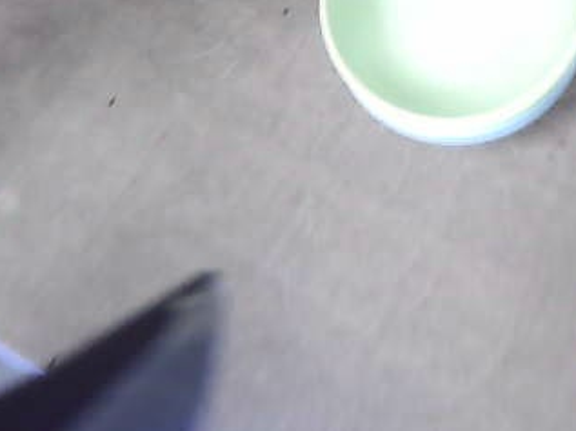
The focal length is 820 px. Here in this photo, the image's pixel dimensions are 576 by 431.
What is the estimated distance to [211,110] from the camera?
1.664ft

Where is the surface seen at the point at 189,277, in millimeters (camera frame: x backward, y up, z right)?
(-488, -35, -55)

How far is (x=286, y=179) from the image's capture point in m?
0.483

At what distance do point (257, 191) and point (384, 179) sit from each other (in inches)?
2.97

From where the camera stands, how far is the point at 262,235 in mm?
480

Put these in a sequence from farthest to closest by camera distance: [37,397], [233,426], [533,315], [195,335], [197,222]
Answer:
[197,222], [233,426], [533,315], [195,335], [37,397]

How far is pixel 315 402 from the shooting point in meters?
0.452

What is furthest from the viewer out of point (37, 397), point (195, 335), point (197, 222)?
point (197, 222)

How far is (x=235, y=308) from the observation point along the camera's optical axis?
476 millimetres

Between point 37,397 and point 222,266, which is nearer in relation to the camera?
point 37,397

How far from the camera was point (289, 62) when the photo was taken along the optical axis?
1.636ft

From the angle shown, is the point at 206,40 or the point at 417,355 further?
the point at 206,40

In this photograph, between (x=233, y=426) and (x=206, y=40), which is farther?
(x=206, y=40)

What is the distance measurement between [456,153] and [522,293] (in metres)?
0.086

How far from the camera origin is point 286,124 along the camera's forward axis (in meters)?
0.491

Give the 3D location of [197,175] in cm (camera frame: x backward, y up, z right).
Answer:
(-50.0, 2.4, -5.3)

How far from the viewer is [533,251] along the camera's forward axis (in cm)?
43.3

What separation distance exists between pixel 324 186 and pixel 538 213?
4.85 inches

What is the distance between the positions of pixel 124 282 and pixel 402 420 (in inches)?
7.03

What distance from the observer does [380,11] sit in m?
0.456

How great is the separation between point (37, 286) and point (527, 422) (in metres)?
0.290

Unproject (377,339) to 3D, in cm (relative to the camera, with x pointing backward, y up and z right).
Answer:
(-44.9, -6.7, 4.8)

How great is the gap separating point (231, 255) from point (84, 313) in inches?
3.57
